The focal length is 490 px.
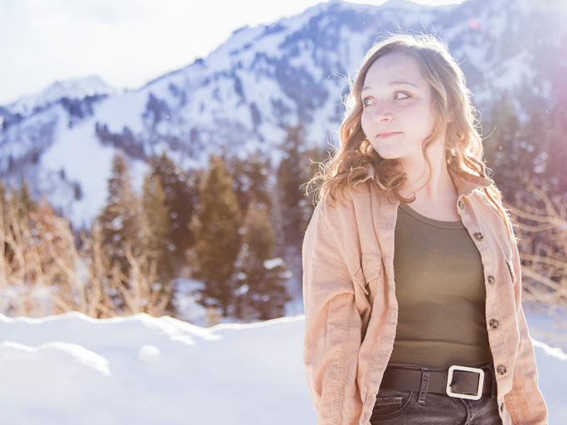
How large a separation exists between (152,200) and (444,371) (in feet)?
89.3

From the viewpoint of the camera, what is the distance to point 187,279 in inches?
1254

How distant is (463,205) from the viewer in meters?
1.71

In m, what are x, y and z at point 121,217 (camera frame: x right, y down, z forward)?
(-8.43, 0.26, 24.67)

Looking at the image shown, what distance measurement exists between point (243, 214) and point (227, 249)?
14.0 ft

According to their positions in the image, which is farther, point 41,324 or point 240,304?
point 240,304

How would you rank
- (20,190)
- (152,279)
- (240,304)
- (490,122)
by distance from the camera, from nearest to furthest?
(152,279) < (240,304) < (490,122) < (20,190)

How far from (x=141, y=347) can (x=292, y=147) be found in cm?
2729

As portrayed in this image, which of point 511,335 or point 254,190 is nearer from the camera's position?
point 511,335

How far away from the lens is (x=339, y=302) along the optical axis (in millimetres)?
1462

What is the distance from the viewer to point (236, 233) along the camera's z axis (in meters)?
25.6

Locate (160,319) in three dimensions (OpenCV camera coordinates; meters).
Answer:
(-1.03, 0.90, 4.00)

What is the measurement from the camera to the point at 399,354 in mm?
1501

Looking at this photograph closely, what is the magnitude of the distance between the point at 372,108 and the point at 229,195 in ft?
81.1

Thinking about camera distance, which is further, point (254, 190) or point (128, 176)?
point (254, 190)

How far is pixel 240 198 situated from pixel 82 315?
91.1 ft

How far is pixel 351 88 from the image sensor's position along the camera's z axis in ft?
5.84

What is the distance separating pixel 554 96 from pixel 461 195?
82.8 meters

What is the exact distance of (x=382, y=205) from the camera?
1.55 m

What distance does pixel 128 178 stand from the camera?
26.5 meters

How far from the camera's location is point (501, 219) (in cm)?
184

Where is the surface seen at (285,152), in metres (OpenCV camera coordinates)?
(0.08, -3.83, 31.25)

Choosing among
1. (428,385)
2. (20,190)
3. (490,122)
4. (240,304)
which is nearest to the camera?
(428,385)
